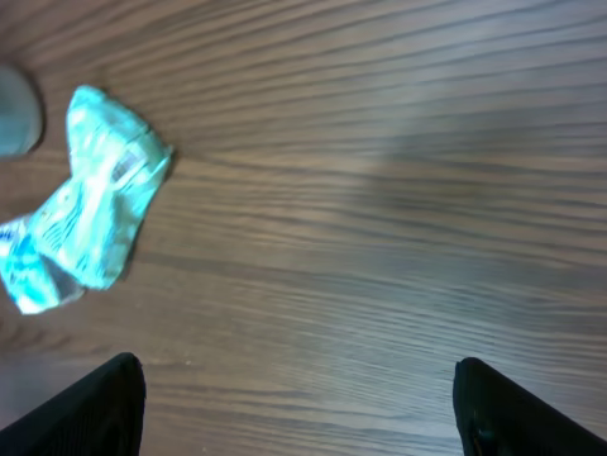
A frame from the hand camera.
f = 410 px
The distance from the camera to the surface at column 25, row 52 is 0.291 m.
When the surface at column 87, row 27 and the surface at column 450, row 214 are compared by distance to the camera, the closer is the surface at column 450, row 214.
The surface at column 380, row 319 has a depth from the camera of 0.245 m.
The actual distance between the surface at column 318, row 321 and the surface at column 287, row 312 is close to 0.021 m.
The vector from the surface at column 380, row 319 to the surface at column 87, row 27 has a length of 0.262 m.
